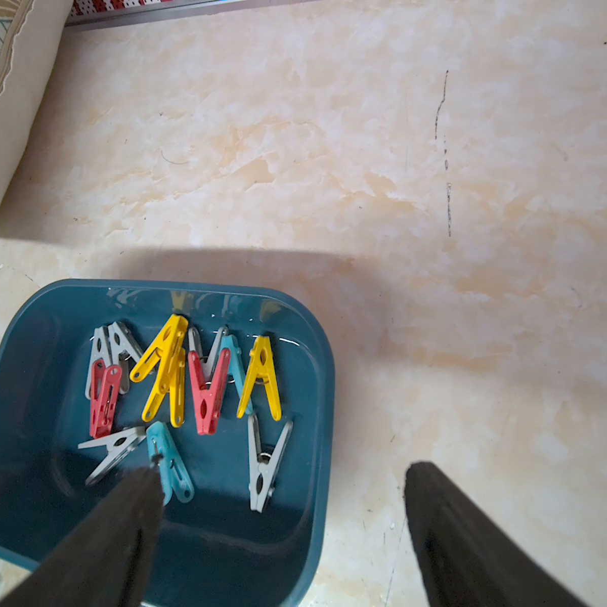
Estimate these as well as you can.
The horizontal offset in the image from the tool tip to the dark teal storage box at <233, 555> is three centimetres left.
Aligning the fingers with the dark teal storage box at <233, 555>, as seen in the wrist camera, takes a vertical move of fourteen centimetres down.
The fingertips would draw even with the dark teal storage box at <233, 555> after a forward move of six centimetres.
